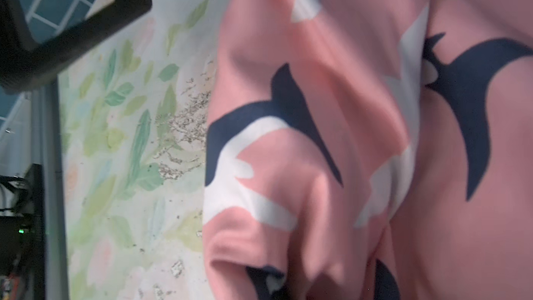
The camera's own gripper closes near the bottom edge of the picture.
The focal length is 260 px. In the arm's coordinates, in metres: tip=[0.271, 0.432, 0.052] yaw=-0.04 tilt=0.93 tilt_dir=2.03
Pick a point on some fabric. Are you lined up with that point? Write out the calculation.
Fabric: pixel (451, 111)
Where the gripper would land if lowered straight down: (295, 279)
Offset right in the image ≈ 0.073 m
Offset up in the image ≈ 0.061 m
Image right, in the arm's axes = (cos(yaw), sin(yaw)) = (cos(-0.04), sin(-0.04)) = (0.999, -0.040)
Image up, in the arm's axes = (-sin(yaw), cos(yaw)) = (0.040, 0.999)
Move = offset right * image right + offset up * image up = 0.073 * (0.999, -0.040) + 0.061 * (0.040, 0.999) = (0.075, 0.058) m
Goal = tip + move = (0.271, 0.432) + (0.075, 0.058) = (0.346, 0.490) m
Distance to move = sqrt(0.075^2 + 0.058^2) = 0.095 m
Lined up (within 0.02 m)? 0.095 >= 0.02, so no
